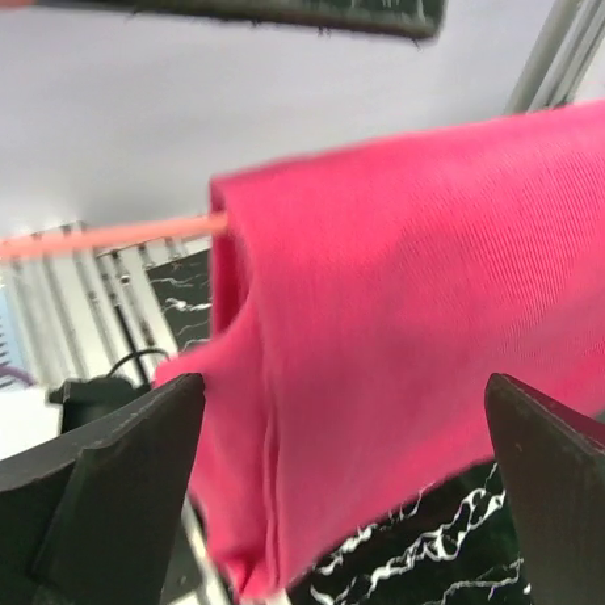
How far is the cloth seen at (x=537, y=248) displaced sideways from the gripper fingers, in centimeters? Digits only. Use signs: + is right. +5.9
The cloth seen at (x=537, y=248): how far in front of the fingers, along the direction the hand points, in centimeters? Digits only. 3.5
